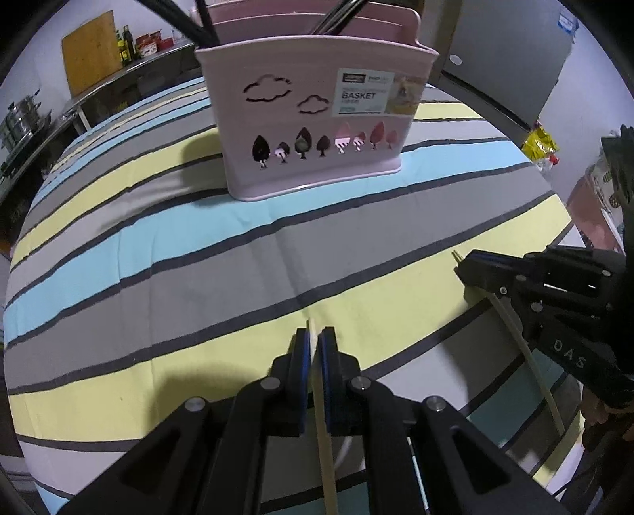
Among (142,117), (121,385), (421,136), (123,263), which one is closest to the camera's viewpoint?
(121,385)

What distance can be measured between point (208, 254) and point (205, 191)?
0.058 metres

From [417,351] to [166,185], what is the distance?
0.219m

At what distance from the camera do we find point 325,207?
0.161m

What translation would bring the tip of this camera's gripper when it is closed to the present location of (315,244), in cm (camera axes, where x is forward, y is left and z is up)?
(1.7, -0.2, 5.1)

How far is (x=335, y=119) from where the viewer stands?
129 millimetres

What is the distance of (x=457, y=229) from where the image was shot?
160mm

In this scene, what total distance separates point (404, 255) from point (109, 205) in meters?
0.249

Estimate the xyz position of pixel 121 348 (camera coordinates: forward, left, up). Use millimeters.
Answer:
(111, 119, -47)

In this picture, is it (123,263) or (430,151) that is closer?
(123,263)

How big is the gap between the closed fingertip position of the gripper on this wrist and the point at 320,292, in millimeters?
24

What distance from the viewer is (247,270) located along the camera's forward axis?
13.8 cm

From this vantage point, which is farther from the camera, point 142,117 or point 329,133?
point 142,117

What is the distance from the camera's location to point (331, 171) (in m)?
0.167

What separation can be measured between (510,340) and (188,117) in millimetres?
381

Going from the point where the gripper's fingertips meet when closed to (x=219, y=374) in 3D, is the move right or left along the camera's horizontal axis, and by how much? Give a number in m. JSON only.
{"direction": "left", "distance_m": 0.049}

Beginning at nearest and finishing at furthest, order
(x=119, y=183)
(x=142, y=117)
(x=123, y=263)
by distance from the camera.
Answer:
(x=123, y=263), (x=119, y=183), (x=142, y=117)

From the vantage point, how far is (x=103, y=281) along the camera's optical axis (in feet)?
0.419

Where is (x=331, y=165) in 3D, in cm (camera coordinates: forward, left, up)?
(16.4, -1.3, 7.7)

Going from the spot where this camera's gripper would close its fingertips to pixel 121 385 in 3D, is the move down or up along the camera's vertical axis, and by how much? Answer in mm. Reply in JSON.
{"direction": "down", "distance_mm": 34}

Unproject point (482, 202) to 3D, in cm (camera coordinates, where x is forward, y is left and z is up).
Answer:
(17.5, -15.3, 6.3)

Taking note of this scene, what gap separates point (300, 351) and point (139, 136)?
0.309 m

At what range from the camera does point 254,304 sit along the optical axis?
0.130m

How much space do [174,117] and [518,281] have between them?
1.210 ft

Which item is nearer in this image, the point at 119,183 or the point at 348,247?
the point at 348,247

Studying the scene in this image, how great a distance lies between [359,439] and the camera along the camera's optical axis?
0.332 feet

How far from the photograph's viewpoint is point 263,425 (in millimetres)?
62
